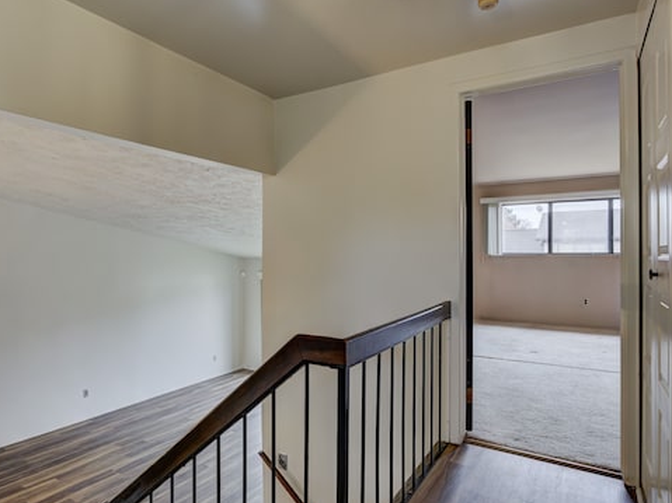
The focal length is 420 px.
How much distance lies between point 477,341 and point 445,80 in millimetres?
4350

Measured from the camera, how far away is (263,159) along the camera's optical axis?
125 inches

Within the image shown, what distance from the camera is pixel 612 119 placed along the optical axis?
406 cm

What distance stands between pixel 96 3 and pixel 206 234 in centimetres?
523

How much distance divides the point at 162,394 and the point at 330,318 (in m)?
5.93

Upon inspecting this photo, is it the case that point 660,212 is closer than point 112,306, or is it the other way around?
point 660,212

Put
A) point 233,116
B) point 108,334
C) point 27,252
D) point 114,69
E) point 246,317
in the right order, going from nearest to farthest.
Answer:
1. point 114,69
2. point 233,116
3. point 27,252
4. point 108,334
5. point 246,317

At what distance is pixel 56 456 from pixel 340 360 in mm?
5863

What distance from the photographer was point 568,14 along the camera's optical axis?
222 centimetres

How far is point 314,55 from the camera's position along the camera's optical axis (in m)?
2.55

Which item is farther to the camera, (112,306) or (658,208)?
(112,306)

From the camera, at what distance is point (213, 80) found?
108 inches

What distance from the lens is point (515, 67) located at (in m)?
2.48

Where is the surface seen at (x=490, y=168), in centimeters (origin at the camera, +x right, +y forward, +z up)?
(217, 628, 118)

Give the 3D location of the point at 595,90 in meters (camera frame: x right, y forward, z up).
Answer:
(1.92, 3.37, 1.20)

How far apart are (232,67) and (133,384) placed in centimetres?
625

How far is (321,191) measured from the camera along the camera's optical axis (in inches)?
121

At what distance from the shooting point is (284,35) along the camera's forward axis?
2314 mm

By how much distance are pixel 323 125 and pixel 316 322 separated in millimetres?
1438

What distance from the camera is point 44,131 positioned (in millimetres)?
3062

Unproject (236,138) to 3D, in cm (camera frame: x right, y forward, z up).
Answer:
(-71, 294, 80)

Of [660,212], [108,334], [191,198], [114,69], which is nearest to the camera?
[660,212]

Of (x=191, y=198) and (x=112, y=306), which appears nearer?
(x=191, y=198)
